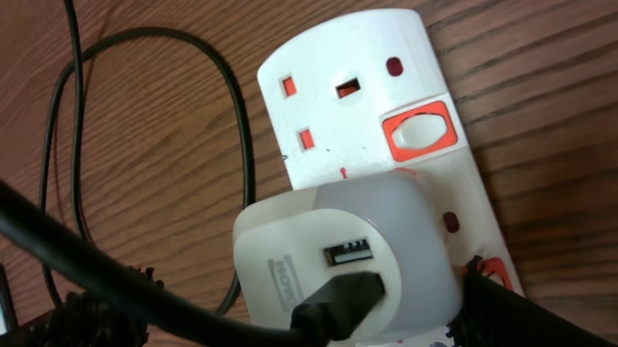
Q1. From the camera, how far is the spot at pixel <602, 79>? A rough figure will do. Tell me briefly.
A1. The camera is separated from the spot at pixel <602, 79> by 10 centimetres.

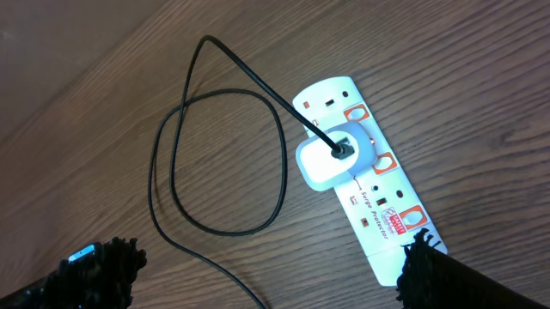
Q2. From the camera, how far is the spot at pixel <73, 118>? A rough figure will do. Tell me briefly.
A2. The camera is separated from the spot at pixel <73, 118> by 50 centimetres.

